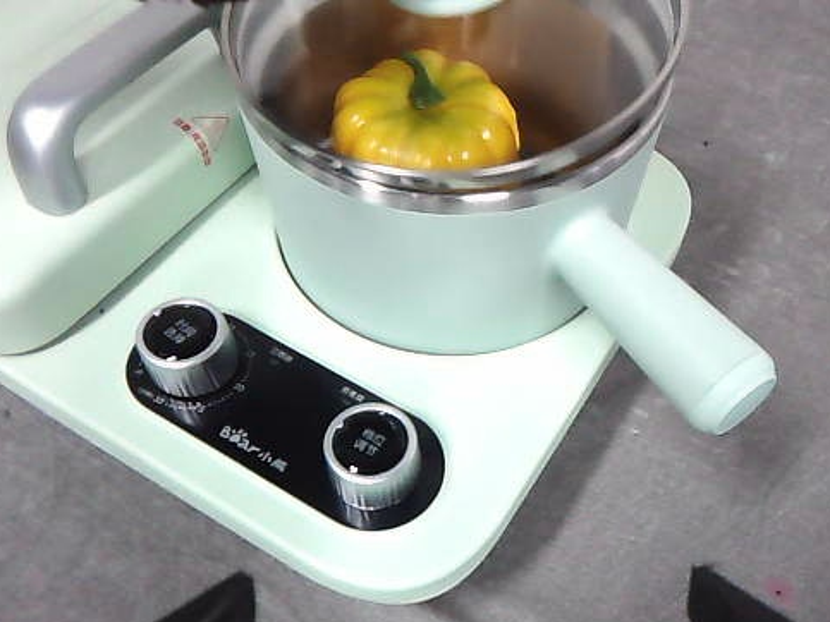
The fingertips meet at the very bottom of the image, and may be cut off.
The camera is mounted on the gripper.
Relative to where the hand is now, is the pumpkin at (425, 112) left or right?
Left
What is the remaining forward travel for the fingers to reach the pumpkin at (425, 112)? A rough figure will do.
0.23 m
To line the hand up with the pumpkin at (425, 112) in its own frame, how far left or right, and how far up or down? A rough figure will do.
Left by 0.02 m, up by 0.07 m
